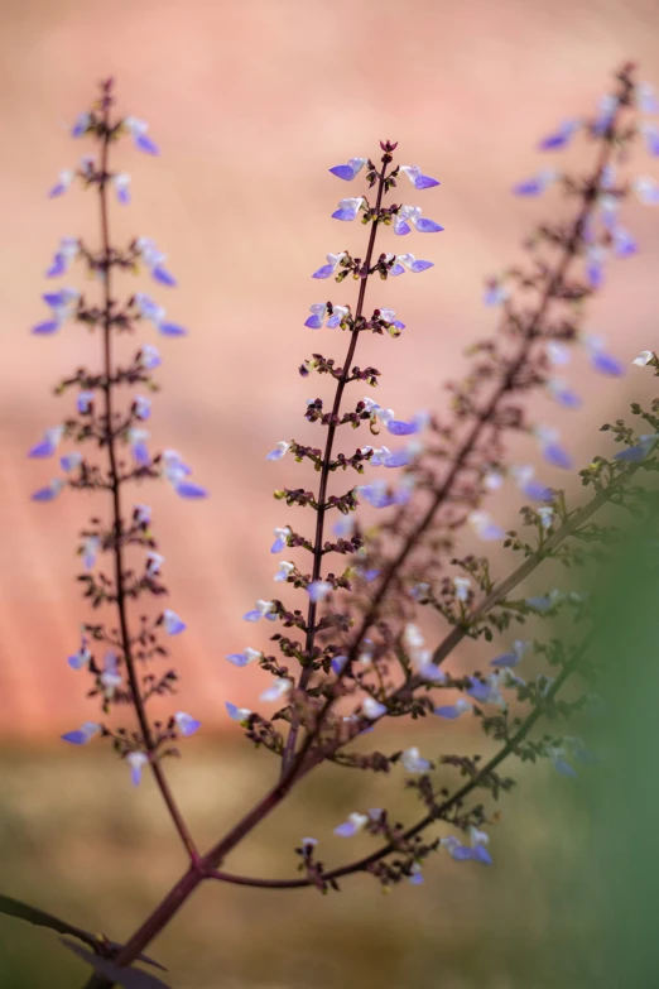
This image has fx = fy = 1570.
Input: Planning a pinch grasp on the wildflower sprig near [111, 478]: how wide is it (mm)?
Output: ~32 mm
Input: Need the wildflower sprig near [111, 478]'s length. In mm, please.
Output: ~165 mm
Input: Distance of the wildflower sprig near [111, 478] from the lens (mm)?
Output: ~327 mm
